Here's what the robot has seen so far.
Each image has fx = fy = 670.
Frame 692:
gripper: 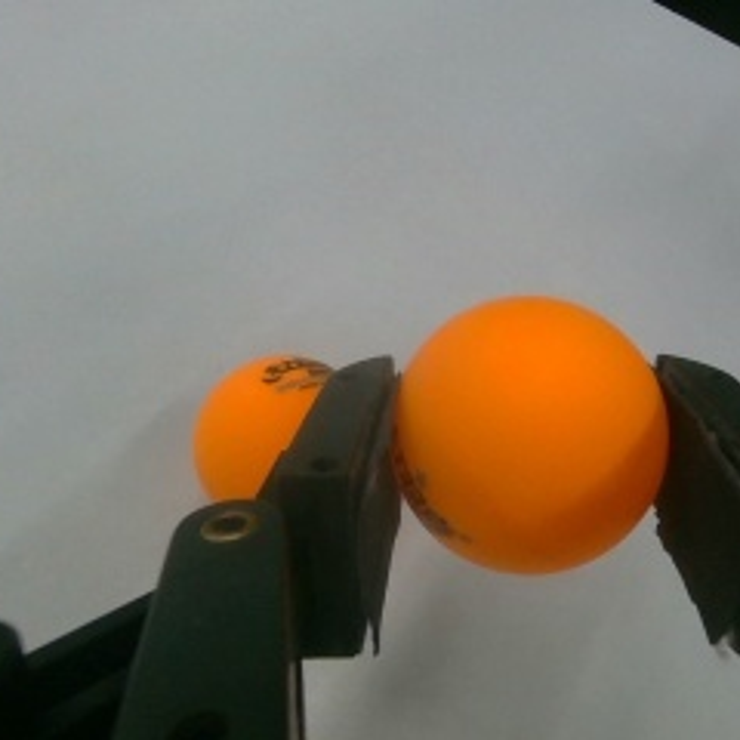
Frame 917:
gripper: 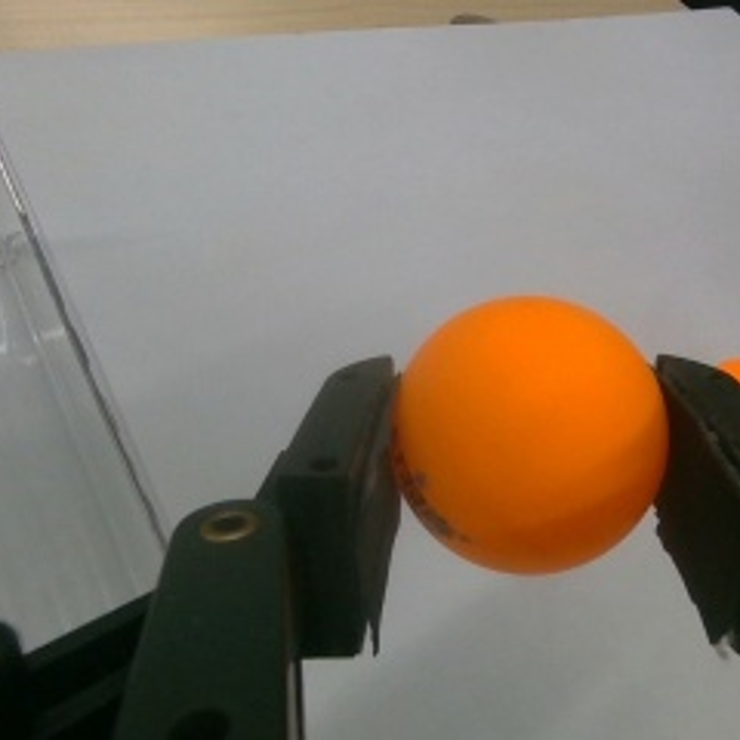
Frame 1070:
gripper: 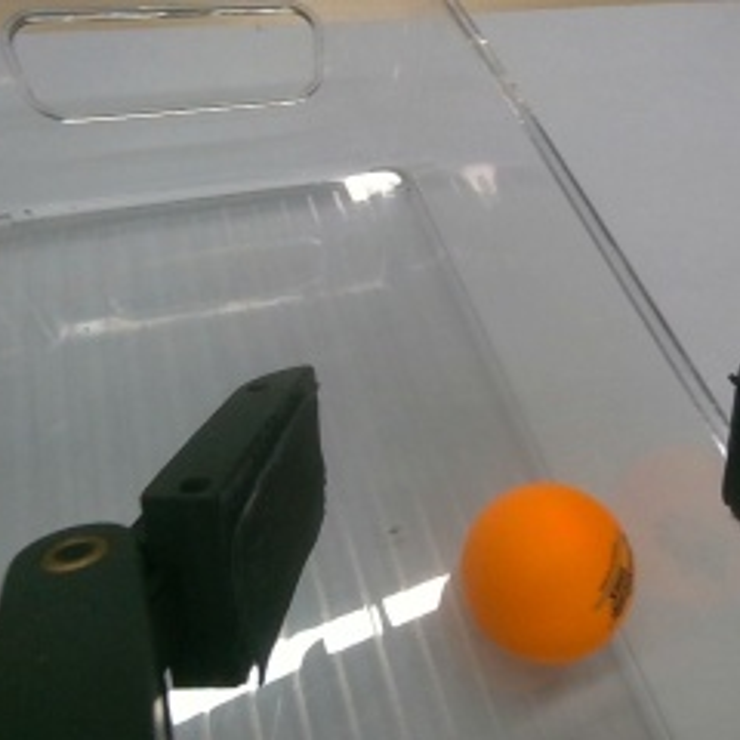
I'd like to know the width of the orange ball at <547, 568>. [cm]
3.8 centimeters.

